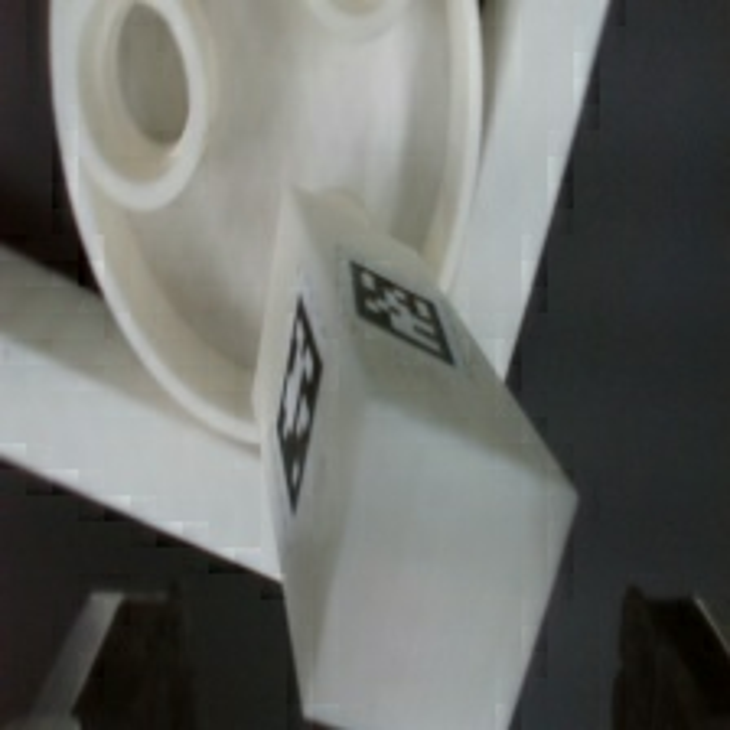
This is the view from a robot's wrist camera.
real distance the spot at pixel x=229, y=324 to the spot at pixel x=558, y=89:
4.0 inches.
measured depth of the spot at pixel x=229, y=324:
6.3 inches.
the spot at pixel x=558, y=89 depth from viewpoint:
5.2 inches.
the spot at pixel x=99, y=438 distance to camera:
5.5 inches.
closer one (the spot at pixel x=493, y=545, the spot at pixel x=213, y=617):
The spot at pixel x=493, y=545.
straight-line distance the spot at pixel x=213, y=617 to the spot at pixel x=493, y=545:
5.4 inches.
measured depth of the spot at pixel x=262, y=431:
5.3 inches.
